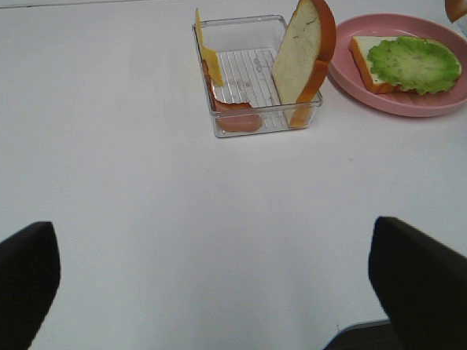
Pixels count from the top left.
How far away along the pointing direction is the bread slice near (308, 43) from the gripper fingertips?
about 34.5 cm
In the gripper frame, how far must I translate up or down so I'm aligned with the bread slice near (308, 43)?
up: 2.4 cm
How far to the left or right of where the gripper is pointing is the bread slice near (308, 43)?
right: 11.1 cm
